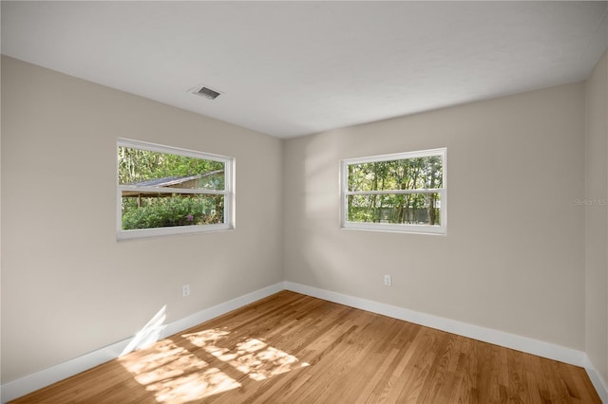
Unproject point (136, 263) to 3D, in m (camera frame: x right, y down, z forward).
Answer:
(-1.63, 0.60, 2.57)

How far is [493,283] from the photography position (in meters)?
2.67

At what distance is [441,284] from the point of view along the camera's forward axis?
117 inches

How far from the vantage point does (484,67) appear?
81.7 inches

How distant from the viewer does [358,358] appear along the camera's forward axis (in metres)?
2.40

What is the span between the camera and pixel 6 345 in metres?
1.86

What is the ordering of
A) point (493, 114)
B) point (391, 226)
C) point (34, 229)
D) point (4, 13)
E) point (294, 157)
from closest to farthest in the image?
1. point (4, 13)
2. point (34, 229)
3. point (493, 114)
4. point (391, 226)
5. point (294, 157)

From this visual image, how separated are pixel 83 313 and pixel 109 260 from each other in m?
0.45

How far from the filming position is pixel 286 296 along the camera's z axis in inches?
157

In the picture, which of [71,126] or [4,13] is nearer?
[4,13]

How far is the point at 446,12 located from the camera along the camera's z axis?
1470 mm

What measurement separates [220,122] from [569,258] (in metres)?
3.86

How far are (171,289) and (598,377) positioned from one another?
378 cm

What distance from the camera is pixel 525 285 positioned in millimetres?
2516

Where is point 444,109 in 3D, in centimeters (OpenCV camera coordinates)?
(156, -103, 294)

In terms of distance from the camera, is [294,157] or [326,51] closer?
[326,51]

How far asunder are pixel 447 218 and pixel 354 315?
1.62 m

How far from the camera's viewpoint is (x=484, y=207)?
2.71 meters

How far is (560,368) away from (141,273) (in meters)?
3.87

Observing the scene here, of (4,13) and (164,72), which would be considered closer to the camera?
(4,13)

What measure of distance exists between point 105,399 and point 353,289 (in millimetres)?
2710

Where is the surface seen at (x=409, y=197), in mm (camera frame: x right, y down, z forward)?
(1314, -53, 3283)

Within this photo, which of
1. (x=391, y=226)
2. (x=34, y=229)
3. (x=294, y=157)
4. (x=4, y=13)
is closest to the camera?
(x=4, y=13)
